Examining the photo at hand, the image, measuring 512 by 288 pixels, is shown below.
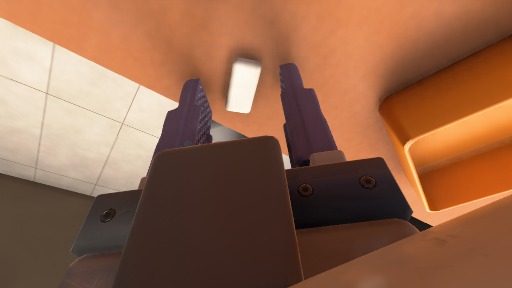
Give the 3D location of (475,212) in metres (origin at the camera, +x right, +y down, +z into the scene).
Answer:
(0.021, 0.006, 0.023)

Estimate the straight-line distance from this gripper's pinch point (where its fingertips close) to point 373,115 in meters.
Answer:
0.107

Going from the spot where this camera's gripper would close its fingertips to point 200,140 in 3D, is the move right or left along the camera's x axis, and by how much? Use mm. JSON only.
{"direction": "left", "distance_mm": 21}

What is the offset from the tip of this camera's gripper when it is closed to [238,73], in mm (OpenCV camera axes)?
(-2, -8, -9)

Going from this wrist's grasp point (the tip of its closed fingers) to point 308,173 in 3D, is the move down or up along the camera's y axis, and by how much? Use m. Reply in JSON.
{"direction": "down", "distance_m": 0.044}

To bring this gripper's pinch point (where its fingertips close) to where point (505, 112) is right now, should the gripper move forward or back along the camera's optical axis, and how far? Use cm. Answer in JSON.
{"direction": "forward", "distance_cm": 3.4}

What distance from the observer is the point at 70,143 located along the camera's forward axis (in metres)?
1.172

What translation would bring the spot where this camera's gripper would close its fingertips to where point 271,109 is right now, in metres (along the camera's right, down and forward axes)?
(0.020, 0.009, 0.024)

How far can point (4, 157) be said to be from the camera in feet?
3.996

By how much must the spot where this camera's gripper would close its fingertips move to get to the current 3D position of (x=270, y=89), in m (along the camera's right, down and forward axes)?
(0.018, -0.003, 0.011)

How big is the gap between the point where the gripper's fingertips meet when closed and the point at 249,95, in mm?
6

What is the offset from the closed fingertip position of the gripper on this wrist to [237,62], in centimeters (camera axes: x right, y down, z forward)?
(-0.3, -1.4, -1.2)

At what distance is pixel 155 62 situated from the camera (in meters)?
0.147

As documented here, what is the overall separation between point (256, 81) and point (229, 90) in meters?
0.019

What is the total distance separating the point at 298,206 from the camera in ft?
0.218

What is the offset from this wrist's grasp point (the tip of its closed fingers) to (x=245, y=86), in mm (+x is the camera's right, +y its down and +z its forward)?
(2, -2, -2)

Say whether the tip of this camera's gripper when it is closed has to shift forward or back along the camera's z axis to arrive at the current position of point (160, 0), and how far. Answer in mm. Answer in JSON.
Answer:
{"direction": "back", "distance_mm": 31}

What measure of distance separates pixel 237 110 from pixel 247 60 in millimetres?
35

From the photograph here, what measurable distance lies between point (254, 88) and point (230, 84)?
0.051ft

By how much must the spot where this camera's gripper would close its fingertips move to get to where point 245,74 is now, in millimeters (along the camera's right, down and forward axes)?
(2, -8, -8)
